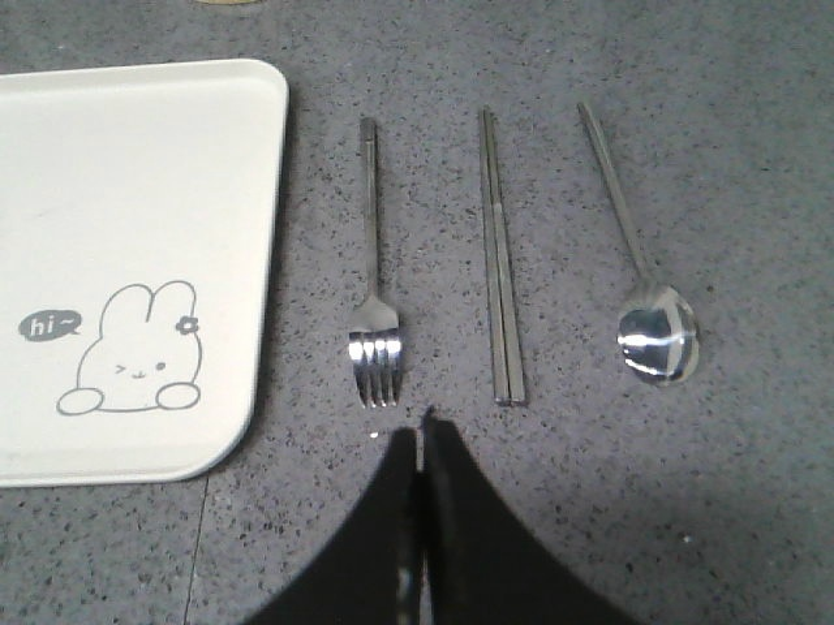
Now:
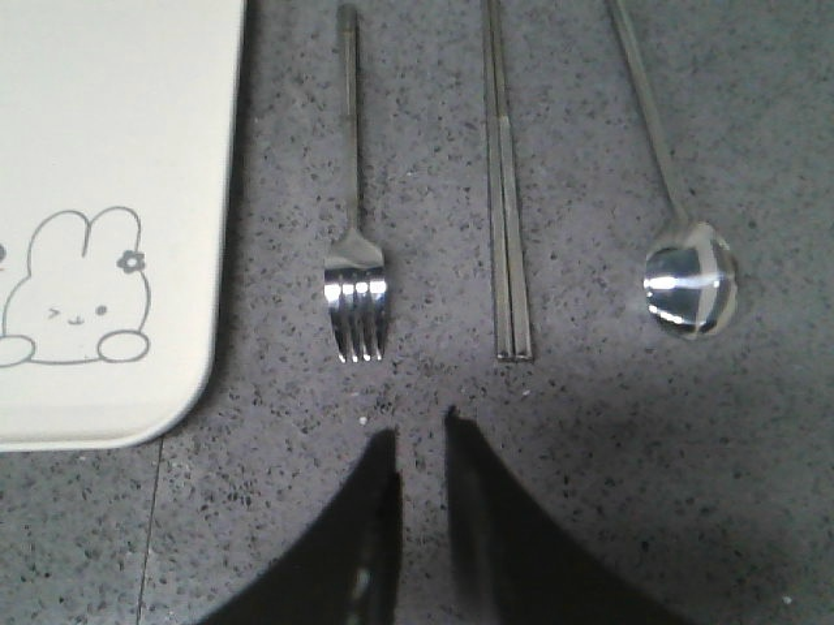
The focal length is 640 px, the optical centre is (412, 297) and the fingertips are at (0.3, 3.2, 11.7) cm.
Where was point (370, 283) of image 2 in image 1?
[387, 341]
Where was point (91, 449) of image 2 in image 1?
[149, 483]
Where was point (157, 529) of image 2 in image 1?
[201, 555]
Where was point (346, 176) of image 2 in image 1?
[367, 253]
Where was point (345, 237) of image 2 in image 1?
[366, 303]
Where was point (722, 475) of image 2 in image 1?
[695, 503]
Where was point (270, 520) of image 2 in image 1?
[300, 546]
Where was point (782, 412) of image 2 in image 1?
[744, 447]
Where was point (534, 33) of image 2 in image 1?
[522, 138]
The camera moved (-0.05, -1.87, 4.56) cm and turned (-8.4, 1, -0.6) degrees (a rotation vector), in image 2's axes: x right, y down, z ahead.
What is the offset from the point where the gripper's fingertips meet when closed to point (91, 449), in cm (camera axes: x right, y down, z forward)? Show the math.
Match in image 1: (149, 483)
Lens distortion: small
Without the rotation = (149, 483) rotated by (8.4, -1, 0.6) degrees = (143, 383)
Disparity in y = 383 − 449 = -66 px
Pixels from centre = 383 − 297 = 86 px
Depth = (focal length × move down − pixels from centre × move ahead) / disparity = (640 × (-1.87) − 86 × 4.56) / (-66) = (-1196.8 − 392.16) / (-66) = -1588.96 / (-66) = 24.1 cm
Right of the camera ≈ -11.9 cm
Down from the camera ≈ 5.7 cm
From the fingertips = (right, down, depth) − fingertips = (-11.9, 5.7, 24.1) − (0.3, 3.2, 11.7) = (-12.2, 2.5, 12.4) cm
Between the fingers? no
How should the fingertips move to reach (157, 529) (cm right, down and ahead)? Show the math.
Match in image 1: (201, 555)
Lens distortion: small
Without the rotation = (201, 555) rotated by (8.4, -1, 0.6) degrees = (196, 450)
Disparity in y = 450 − 529 = -79 px
Pixels from centre = 450 − 297 = 153 px
Depth = (focal length × move down − pixels from centre × move ahead) / disparity = (640 × (-1.87) − 153 × 4.56) / (-79) = (-1196.8 − 697.68) / (-79) = -1894.48 / (-79) = 24.0 cm
Right of the camera ≈ -9.5 cm
Down from the camera ≈ 8.6 cm
From the fingertips = (right, down, depth) − fingertips = (-9.5, 8.6, 24.0) − (0.3, 3.2, 11.7) = (-9.8, 5.4, 12.3) cm
Between the fingers? no
